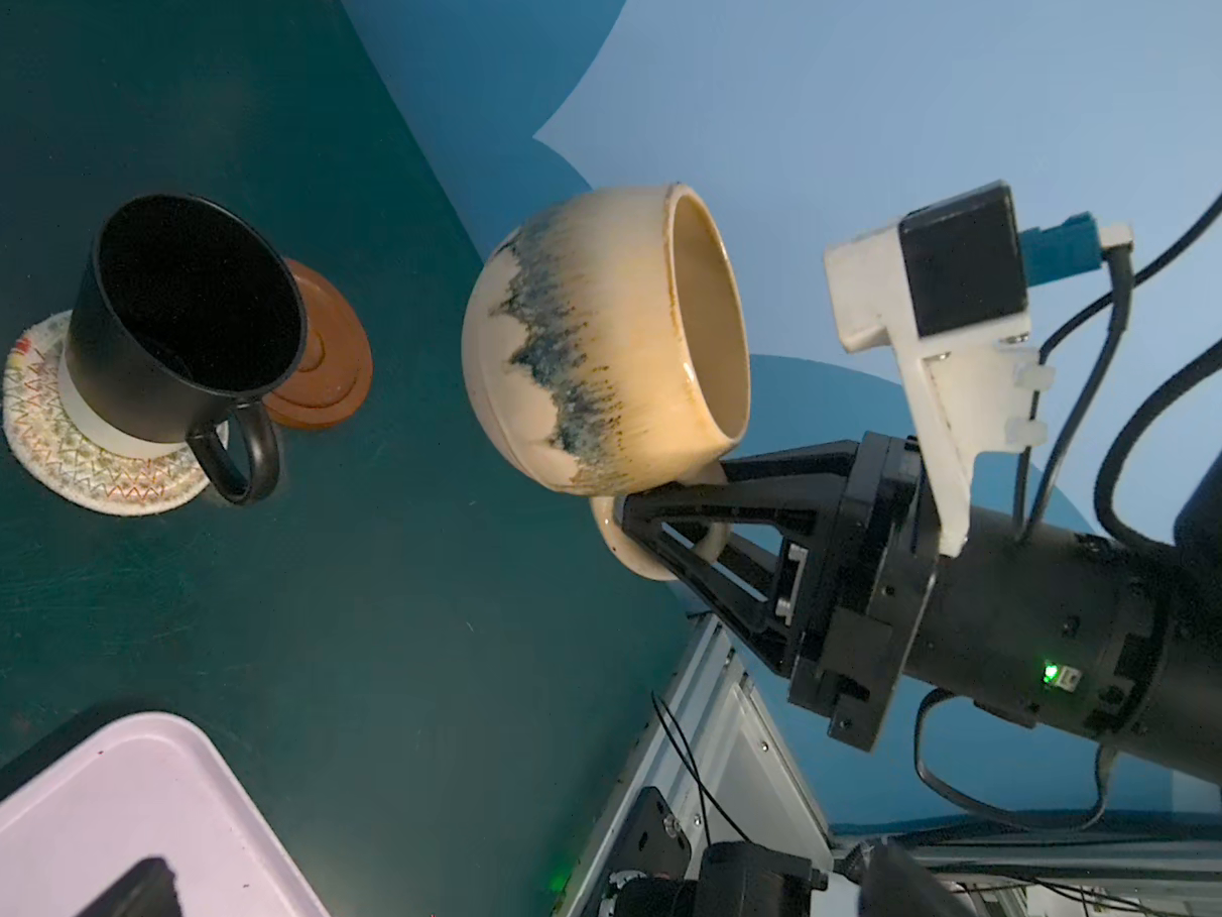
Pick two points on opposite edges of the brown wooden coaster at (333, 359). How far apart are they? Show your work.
Actual size ~ 10.0 cm
Edge pixels: (313, 430), (335, 286)
Apparent size = sqrt((335 - 313)**2 + (430 - 286)**2) = 146 px
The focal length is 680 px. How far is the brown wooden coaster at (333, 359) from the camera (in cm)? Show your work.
Depth = focal length * actual size / apparent size = 680 * 10.0 / 146 = 46.6 cm
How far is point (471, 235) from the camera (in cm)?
63.3
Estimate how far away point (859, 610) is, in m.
0.20
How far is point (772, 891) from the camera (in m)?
0.41
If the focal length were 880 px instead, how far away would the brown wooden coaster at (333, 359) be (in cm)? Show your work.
Depth = focal length * actual size / apparent size = 880 * 10.0 / 146 = 60.3 cm
